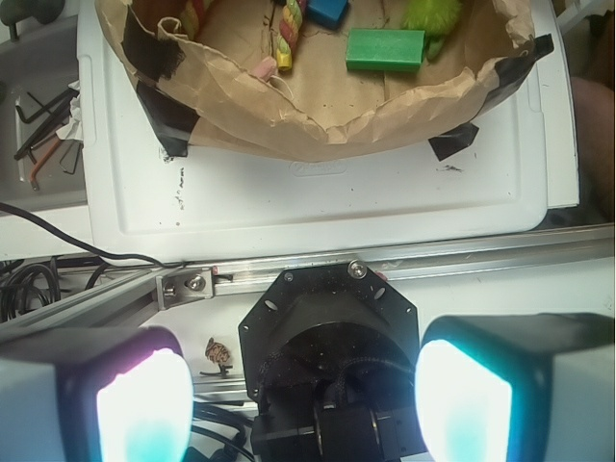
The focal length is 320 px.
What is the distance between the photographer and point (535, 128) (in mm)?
286

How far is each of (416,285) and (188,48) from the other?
25.9 centimetres

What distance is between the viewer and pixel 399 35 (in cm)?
26.4

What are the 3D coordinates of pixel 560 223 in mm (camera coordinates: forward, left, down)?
(287, -258, -11)

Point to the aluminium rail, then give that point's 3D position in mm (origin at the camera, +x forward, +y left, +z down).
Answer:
[404, 260], at (294, -104, 23)

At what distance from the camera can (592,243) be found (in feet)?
0.917

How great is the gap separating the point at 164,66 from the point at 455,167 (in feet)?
0.835

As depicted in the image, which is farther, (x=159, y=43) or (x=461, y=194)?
(x=461, y=194)

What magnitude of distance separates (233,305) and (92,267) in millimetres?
158

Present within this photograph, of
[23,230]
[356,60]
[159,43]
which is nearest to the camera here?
[159,43]

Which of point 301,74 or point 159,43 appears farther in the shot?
point 301,74

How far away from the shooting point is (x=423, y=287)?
0.293 meters

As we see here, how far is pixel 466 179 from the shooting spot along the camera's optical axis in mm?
289

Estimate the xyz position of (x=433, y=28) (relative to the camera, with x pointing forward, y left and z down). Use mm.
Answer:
(258, -121, -177)

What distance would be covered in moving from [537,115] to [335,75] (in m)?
0.199

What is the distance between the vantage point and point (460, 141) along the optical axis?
10.49 inches

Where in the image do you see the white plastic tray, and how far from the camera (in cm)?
(318, 201), 29.7 cm

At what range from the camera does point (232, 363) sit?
319mm

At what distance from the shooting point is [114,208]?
1.003 ft
